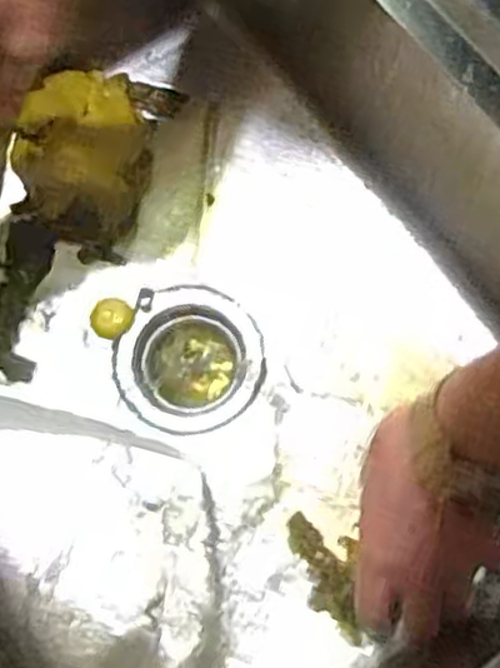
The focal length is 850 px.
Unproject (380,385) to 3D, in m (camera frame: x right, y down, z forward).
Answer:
(0.098, 0.039, 0.645)

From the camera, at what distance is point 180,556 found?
61.2 centimetres

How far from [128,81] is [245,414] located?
0.961 ft

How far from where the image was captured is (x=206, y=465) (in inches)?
24.78

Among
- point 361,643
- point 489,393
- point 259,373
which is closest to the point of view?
point 489,393

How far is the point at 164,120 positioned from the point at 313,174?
0.13 m

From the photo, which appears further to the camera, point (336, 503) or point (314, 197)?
point (314, 197)

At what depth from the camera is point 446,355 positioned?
648mm

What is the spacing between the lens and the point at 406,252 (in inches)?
26.83

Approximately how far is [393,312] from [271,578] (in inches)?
8.56

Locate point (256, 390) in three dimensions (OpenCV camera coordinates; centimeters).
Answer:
(0.5, 4.2, 64.2)

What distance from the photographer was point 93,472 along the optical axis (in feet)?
2.03

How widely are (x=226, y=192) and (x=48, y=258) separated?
0.499 feet

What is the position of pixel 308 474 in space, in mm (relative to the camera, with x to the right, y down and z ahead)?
(42, 101, 624)

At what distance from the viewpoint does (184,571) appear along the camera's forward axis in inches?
23.99

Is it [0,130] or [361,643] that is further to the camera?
[361,643]

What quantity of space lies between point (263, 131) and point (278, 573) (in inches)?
13.57

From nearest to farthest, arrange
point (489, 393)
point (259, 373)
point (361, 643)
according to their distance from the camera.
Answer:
point (489, 393) < point (361, 643) < point (259, 373)

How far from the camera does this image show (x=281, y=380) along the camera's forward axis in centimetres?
64.2

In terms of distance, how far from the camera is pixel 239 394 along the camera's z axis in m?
0.64

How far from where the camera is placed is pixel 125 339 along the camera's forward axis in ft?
2.15

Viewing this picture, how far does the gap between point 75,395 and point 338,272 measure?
226 millimetres

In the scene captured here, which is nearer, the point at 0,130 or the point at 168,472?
the point at 0,130
